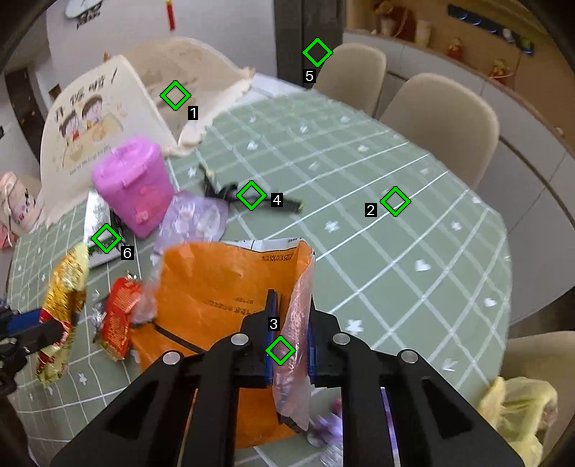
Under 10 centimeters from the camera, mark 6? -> nope
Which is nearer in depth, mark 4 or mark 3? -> mark 3
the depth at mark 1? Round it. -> 40 centimeters
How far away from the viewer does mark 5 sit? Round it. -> 108 centimeters
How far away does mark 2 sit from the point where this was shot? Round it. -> 25 centimeters
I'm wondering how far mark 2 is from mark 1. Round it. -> 53 centimeters
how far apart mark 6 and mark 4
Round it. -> 19 centimeters
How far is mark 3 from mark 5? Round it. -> 166 centimeters
